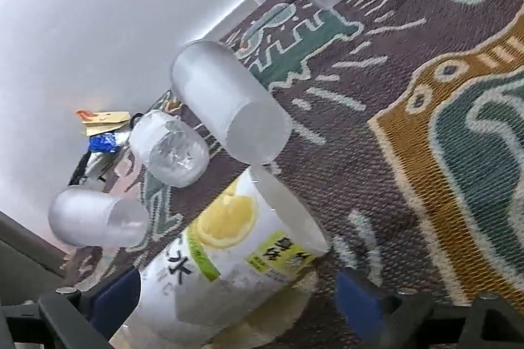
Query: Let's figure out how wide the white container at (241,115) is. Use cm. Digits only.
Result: 5.8
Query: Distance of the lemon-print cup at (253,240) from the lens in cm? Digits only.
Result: 17.3
